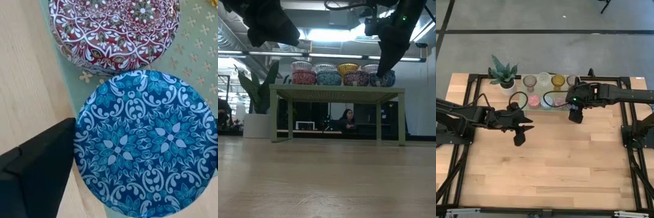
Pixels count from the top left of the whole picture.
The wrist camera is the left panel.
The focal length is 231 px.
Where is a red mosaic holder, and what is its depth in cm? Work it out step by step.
Position in the image: (114, 13)
Opposite edges: (49, 19), (178, 19)
Apparent span = 178 - 49 = 129 px
Physical span ≈ 5.6 cm
Depth = focal length · physical span / apparent span = 231 · 5.6 / 129 = 10.0 cm
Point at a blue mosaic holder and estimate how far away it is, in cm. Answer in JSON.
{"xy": [145, 144], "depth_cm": 9.3}
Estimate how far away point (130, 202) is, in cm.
9.1
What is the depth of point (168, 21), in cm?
10.3
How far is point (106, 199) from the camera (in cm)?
9.1
